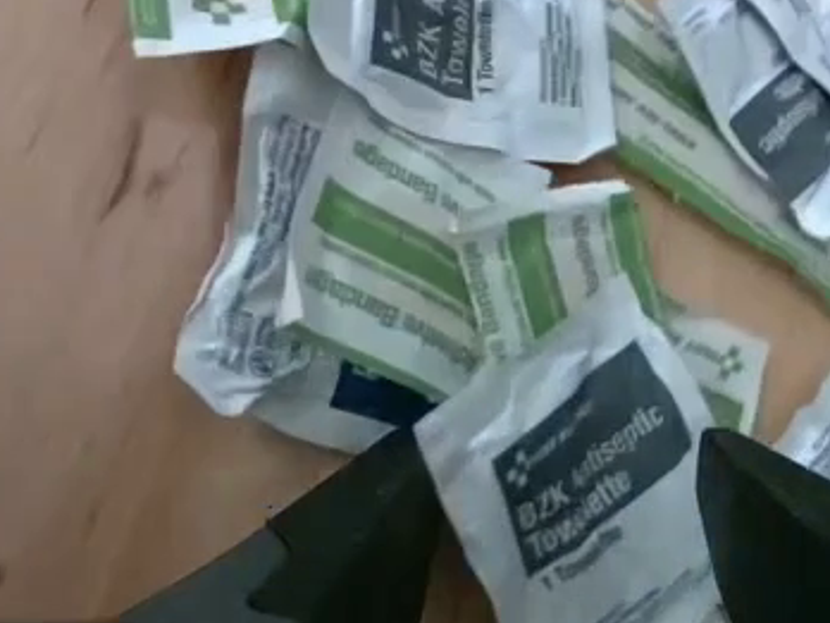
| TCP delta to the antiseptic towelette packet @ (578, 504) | Right 0.1 cm, then down 0.7 cm, then forward 0.1 cm |
